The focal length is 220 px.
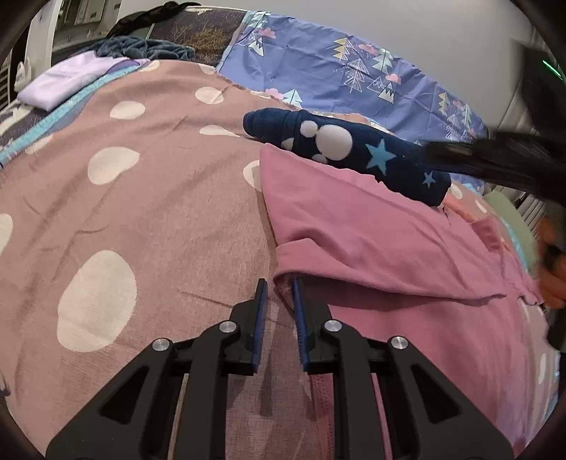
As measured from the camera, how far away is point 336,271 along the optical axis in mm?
133

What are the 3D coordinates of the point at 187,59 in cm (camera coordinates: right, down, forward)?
(-36.0, -66.5, 59.8)

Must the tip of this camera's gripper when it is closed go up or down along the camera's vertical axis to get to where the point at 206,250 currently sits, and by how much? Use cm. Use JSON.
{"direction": "up", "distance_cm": 2.2}

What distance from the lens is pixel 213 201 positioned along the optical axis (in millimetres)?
164

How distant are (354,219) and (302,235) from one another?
2.38 inches

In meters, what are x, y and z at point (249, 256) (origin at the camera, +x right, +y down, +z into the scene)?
(-0.020, 0.017, 0.137)

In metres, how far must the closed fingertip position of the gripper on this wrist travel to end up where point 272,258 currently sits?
0.019

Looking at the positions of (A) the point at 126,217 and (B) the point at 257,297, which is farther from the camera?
(A) the point at 126,217

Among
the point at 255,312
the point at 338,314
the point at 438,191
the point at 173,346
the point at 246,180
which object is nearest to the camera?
the point at 173,346

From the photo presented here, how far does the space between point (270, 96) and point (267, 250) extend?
0.570 m

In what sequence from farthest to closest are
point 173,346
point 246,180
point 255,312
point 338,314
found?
point 246,180 → point 338,314 → point 255,312 → point 173,346

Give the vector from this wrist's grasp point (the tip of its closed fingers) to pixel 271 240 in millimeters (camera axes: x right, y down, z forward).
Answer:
(-5, -27, 21)

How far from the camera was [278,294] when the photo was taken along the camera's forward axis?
124mm

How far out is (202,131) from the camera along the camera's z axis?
1.006 ft

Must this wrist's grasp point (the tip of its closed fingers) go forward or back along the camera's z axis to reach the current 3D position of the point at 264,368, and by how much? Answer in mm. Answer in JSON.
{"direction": "back", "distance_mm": 38}

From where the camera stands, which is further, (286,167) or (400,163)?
(400,163)

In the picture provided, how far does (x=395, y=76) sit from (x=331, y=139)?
78.4 cm

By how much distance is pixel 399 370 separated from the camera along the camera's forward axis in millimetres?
53

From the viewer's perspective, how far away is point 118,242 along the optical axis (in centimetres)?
11.8

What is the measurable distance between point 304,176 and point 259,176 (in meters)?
0.043

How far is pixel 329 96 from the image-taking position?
73.3 centimetres

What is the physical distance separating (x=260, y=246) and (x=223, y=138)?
21.1 cm

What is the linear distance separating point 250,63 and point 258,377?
910 mm

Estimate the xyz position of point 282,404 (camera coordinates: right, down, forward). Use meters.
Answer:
(0.001, 0.085, 0.081)

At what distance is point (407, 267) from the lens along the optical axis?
0.522 feet

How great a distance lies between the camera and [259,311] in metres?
0.093
